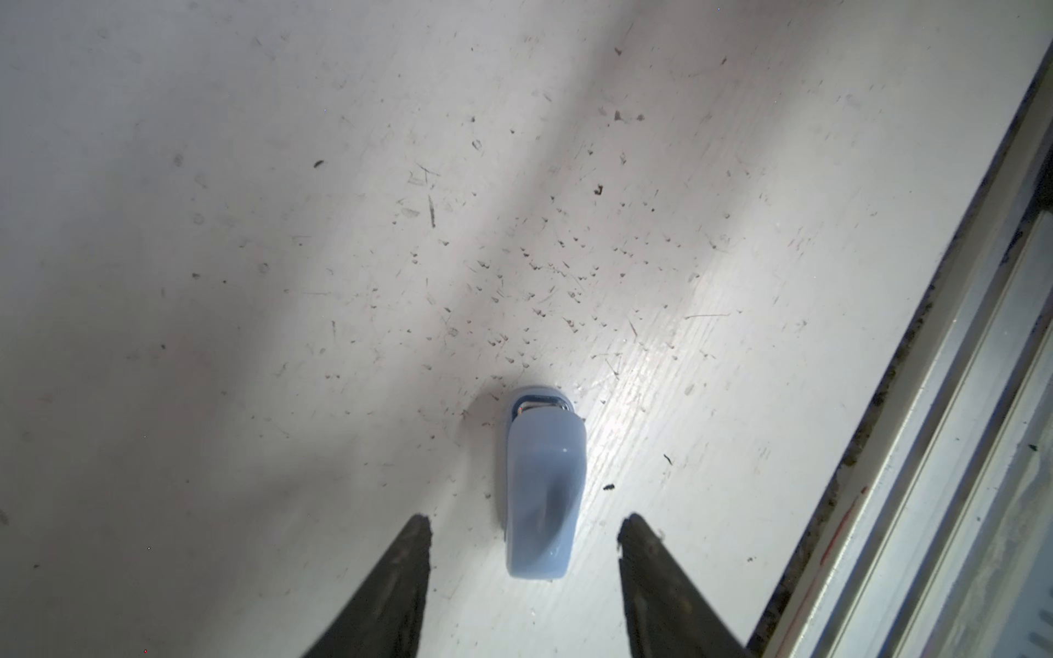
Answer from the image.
The real-world width of the stapler at x=543, y=484 is close to 2.6 cm.
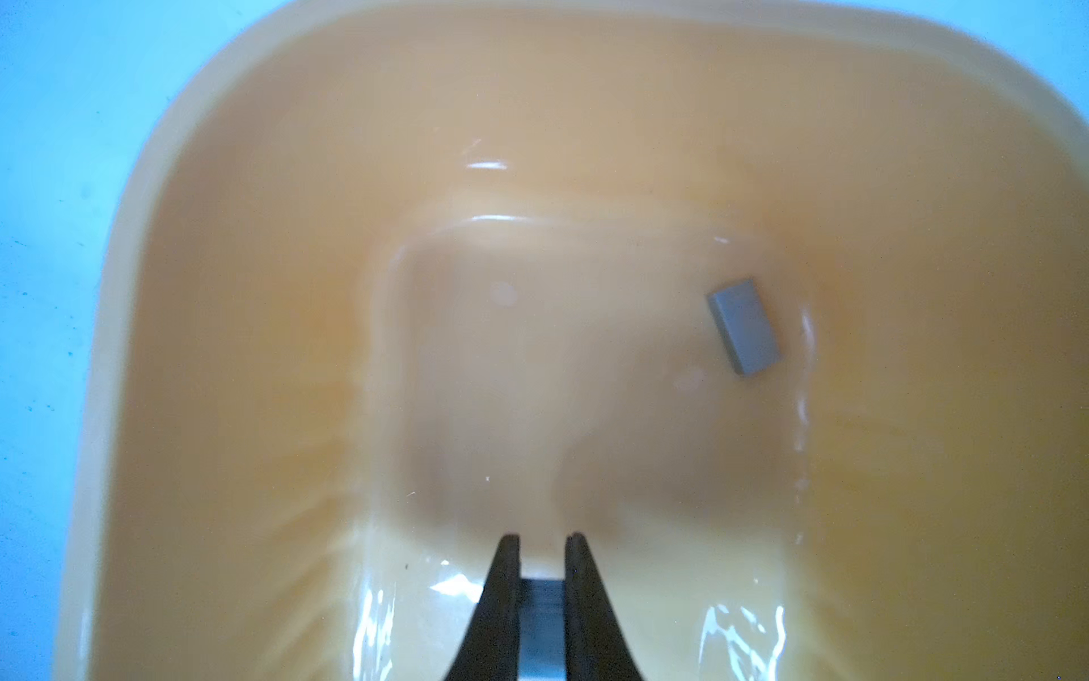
The real-world width of the loose strip at x=744, y=327 is close to 1.6 cm.
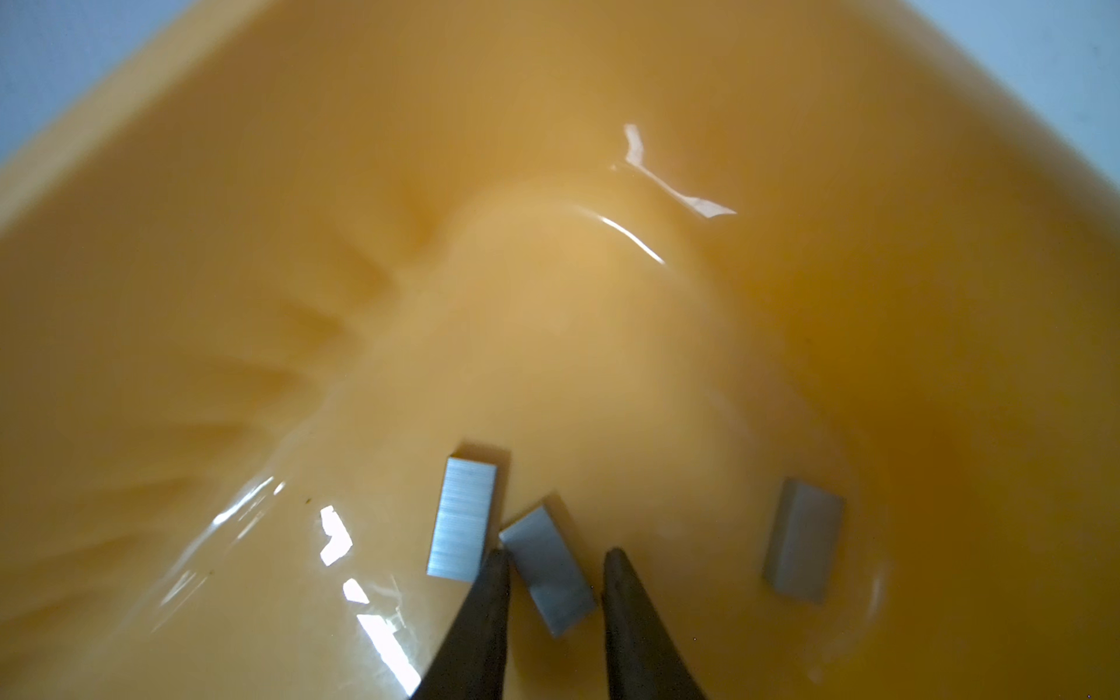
The real-world width of the short grey metal staple strip at x=549, y=576 is close to 1.3 cm.
